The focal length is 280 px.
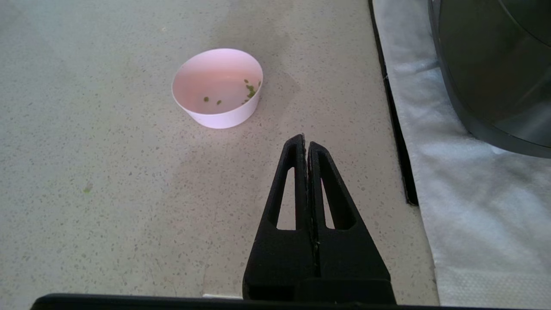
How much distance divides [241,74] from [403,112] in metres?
0.23

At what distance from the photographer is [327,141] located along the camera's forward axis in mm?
360

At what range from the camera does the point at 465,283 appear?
269 mm

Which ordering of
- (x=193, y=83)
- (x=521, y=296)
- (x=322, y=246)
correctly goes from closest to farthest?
(x=322, y=246) → (x=521, y=296) → (x=193, y=83)

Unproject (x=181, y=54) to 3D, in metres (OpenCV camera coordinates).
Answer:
(-0.155, -0.172, 0.453)

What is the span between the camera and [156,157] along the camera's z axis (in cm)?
35.3

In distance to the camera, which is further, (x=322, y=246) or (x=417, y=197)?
(x=417, y=197)

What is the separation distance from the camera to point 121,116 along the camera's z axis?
388 mm

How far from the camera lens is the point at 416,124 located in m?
0.36

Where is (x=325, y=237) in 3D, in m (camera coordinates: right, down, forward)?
(0.014, 0.023, 0.082)

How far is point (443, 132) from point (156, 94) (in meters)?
0.39

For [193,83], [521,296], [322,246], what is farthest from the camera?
[193,83]

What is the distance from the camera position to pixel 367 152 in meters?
0.35

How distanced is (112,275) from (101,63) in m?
0.34

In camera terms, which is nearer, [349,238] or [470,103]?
[349,238]

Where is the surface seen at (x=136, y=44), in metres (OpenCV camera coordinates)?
(-0.237, -0.197, 0.469)

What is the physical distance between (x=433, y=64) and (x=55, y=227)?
53.3 cm

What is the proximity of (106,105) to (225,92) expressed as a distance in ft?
0.57

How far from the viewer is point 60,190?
0.34 meters

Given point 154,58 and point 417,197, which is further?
point 154,58

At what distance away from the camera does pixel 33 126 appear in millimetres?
387

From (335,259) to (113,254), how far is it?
30.1 centimetres

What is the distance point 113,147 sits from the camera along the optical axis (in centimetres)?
36.3
